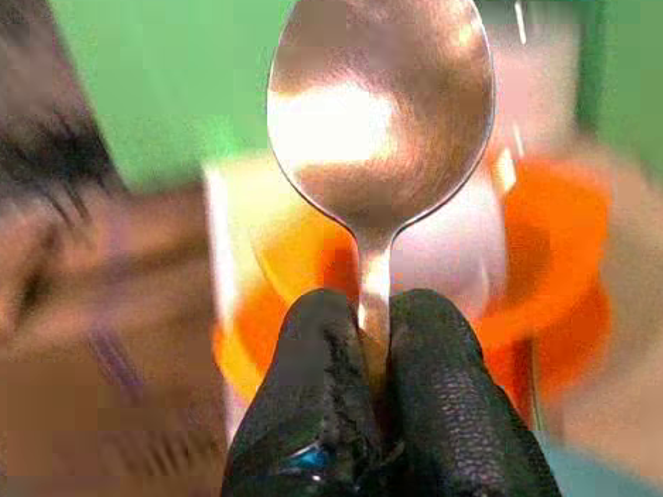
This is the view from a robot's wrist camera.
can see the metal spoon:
Yes.
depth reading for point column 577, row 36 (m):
0.405
